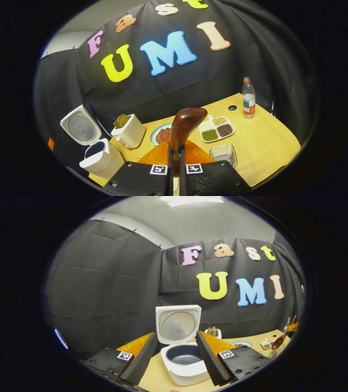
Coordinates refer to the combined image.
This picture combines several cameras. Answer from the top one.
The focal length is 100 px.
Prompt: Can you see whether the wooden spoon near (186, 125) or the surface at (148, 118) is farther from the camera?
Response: the surface at (148, 118)

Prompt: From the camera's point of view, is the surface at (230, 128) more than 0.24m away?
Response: yep

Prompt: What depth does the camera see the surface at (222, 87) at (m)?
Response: about 0.665m

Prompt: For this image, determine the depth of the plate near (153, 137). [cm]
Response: about 52.4cm

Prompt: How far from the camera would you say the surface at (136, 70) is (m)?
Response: about 0.688m

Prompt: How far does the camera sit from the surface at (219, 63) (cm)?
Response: about 59.7cm

